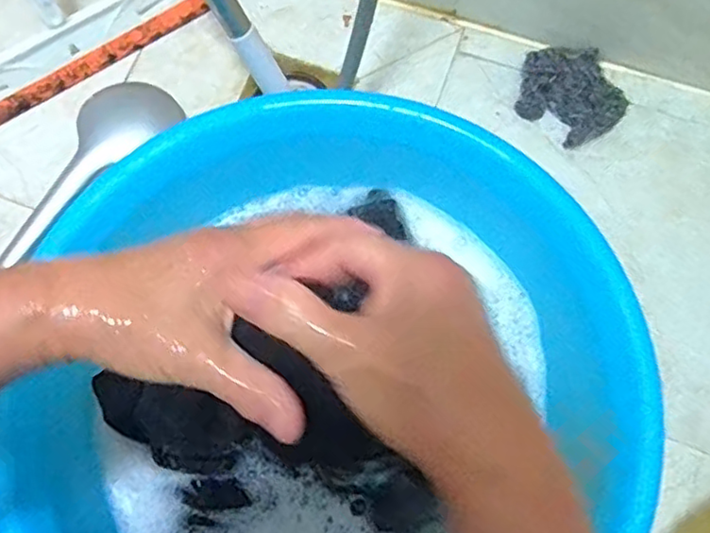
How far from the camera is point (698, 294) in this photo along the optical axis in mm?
563

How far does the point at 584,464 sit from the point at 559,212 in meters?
0.169

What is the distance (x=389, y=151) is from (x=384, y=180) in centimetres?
2.6

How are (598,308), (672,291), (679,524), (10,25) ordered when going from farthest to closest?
(10,25) → (672,291) → (679,524) → (598,308)

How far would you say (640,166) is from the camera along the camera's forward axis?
23.72 inches

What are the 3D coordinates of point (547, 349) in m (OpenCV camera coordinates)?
(0.142, 0.061, 0.474)

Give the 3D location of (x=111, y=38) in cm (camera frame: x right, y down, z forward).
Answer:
(-23.6, -22.2, 60.8)

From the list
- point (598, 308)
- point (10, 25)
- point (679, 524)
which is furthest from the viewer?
point (10, 25)

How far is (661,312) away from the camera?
21.79 inches

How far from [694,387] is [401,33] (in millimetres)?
423

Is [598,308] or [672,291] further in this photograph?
[672,291]

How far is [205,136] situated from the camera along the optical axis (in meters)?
0.449

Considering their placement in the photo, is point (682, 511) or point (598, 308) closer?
point (598, 308)

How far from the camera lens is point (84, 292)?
255 mm

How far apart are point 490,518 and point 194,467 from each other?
299 millimetres

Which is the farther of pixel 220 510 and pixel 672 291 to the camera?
pixel 672 291

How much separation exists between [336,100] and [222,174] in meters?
0.099

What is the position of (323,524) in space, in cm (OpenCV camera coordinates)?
(-2.3, 18.4, 44.7)

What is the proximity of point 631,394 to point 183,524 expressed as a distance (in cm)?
31.4

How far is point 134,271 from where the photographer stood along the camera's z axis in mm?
262

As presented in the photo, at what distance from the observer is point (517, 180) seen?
449 millimetres

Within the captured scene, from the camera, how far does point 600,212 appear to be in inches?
23.22

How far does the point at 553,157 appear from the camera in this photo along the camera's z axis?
607mm
